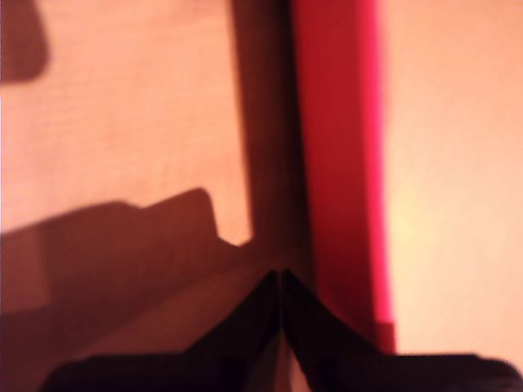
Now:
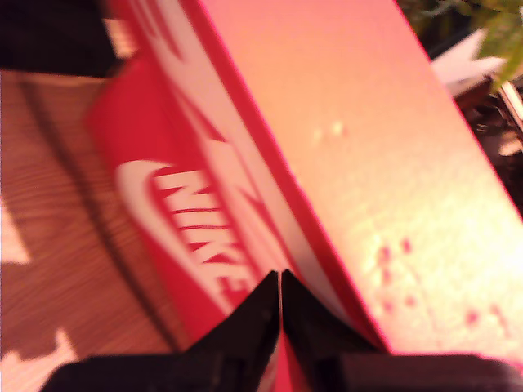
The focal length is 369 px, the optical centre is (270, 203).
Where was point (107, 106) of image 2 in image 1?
out of view
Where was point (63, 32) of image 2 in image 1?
out of view
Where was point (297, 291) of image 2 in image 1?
on the gripper
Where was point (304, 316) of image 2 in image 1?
on the gripper
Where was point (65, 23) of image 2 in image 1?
out of view
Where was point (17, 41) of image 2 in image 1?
out of view
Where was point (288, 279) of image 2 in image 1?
on the gripper
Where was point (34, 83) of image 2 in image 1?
out of view
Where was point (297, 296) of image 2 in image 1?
on the gripper
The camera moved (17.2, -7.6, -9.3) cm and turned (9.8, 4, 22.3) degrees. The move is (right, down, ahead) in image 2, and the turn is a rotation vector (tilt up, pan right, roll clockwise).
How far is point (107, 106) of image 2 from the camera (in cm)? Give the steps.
Match in image 1: out of view, so can't triangulate
Depth ≈ 32.9 cm
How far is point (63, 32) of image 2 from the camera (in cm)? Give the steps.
Match in image 1: out of view, so can't triangulate
Depth ≈ 37.2 cm
